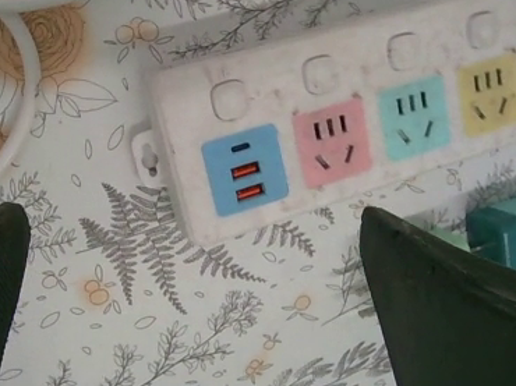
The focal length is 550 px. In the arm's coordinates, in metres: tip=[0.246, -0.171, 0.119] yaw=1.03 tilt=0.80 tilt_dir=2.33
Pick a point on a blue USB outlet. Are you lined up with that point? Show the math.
Blue USB outlet: pixel (241, 170)
Going straight down, the gripper lands at: (135, 166)
Gap right in the picture ≈ 0.043 m
Gap up in the picture ≈ 0.000 m
Picture right, in the arm's axes = (cos(yaw), sin(yaw)) = (cos(1.03), sin(1.03)) = (0.515, 0.857)
Picture up, in the arm's axes = (-sin(yaw), cos(yaw)) = (-0.857, 0.515)
Move = gap right · picture right + gap up · picture up = 0.043 · (0.515, 0.857) + 0.000 · (-0.857, 0.515) = (0.022, 0.037) m
Target = tip + move = (0.246, -0.171) + (0.022, 0.037) = (0.268, -0.134) m
Distance to move = √(0.022² + 0.037²) = 0.043 m
Lined up (within 0.02 m)? 0.043 ≥ 0.02, so no
